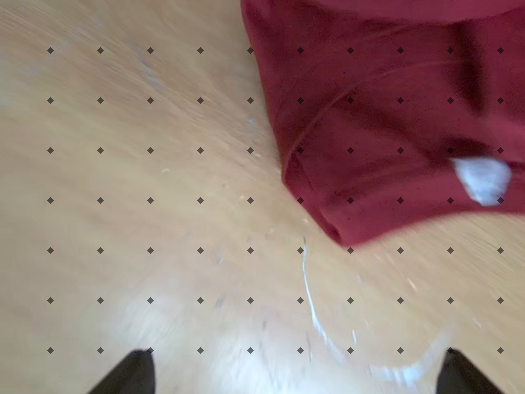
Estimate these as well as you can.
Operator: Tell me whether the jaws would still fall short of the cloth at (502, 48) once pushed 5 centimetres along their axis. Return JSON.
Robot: {"estimate": true}
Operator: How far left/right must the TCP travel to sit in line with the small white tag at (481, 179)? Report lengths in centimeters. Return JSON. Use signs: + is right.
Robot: {"right_cm": 9.9}
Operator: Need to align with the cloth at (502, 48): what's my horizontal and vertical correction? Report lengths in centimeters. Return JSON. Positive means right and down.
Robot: {"right_cm": 10.7, "down_cm": -6.2}
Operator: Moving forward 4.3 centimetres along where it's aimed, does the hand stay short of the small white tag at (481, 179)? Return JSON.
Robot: {"estimate": true}
